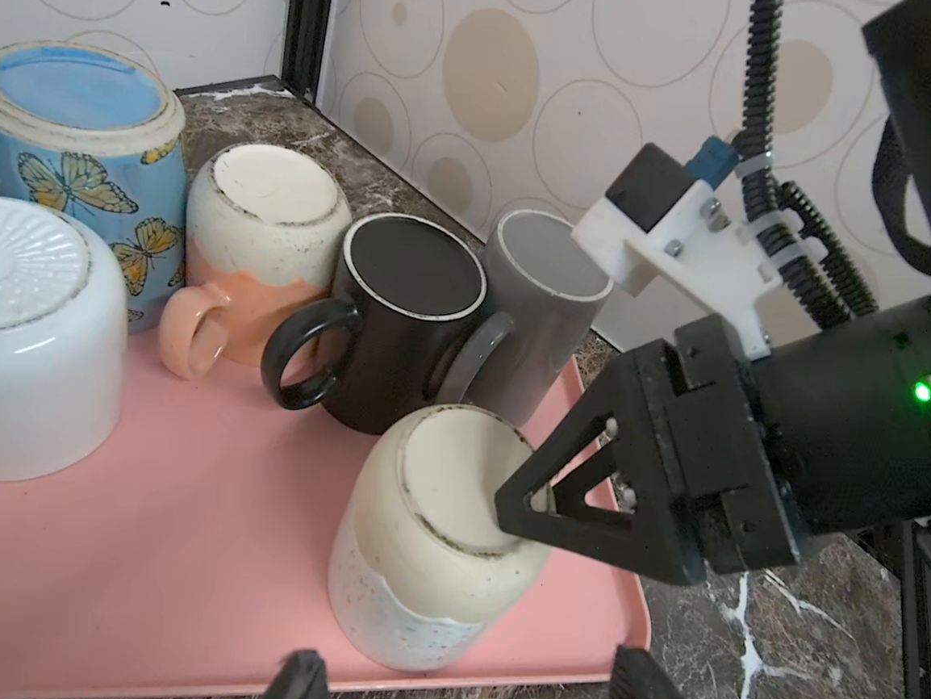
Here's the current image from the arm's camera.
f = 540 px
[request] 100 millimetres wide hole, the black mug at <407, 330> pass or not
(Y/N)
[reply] Y
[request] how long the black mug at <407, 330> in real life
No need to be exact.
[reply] about 121 millimetres
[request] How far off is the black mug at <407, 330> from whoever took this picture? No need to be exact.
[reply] about 271 millimetres
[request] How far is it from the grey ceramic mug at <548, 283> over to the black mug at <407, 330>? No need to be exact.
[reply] about 80 millimetres
